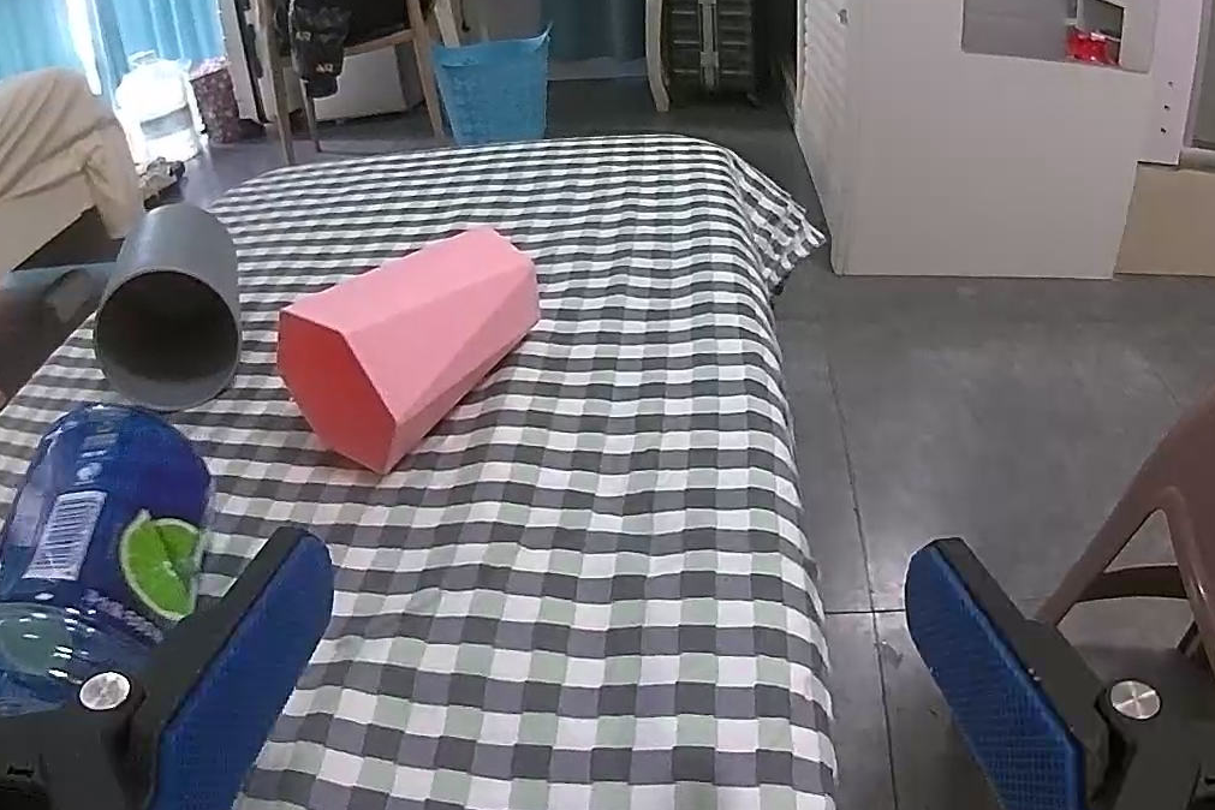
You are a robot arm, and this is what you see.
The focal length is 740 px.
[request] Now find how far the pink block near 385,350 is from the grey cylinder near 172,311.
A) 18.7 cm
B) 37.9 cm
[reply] A)
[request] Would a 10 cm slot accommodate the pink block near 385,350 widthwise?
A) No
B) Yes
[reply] B)
